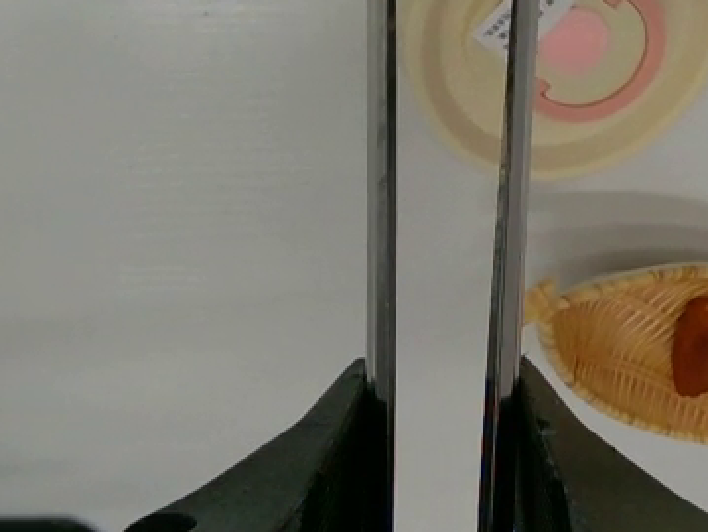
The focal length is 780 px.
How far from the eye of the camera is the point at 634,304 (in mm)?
363

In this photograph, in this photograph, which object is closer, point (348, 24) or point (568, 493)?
point (568, 493)

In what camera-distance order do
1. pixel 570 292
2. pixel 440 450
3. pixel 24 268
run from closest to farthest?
pixel 570 292
pixel 24 268
pixel 440 450

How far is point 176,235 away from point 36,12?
3.74 inches

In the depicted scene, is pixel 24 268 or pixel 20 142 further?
pixel 24 268

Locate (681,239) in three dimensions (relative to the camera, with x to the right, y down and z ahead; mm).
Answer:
(154, -13, 347)

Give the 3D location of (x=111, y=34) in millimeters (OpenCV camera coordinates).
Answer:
(-76, -73, 256)

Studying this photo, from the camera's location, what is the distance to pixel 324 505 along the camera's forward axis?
0.268 feet

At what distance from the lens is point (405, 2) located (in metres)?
0.244

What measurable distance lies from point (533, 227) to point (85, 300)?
18.8 cm

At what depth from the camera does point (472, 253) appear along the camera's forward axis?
336mm

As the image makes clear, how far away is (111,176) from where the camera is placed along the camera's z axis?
29.1cm

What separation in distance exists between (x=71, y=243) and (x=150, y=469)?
153 millimetres

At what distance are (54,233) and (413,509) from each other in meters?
0.276

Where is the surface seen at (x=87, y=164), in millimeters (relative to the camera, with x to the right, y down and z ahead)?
(-93, -36, 287)

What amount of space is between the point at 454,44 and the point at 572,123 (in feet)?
0.182

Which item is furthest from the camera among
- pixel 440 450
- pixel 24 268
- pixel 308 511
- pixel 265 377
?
pixel 440 450

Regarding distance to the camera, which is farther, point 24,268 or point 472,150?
point 24,268

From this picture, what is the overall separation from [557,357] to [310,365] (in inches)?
4.61

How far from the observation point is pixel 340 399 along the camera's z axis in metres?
0.118

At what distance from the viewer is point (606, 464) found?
3.55 inches

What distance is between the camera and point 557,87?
0.265 m

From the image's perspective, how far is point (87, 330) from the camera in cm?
34.1
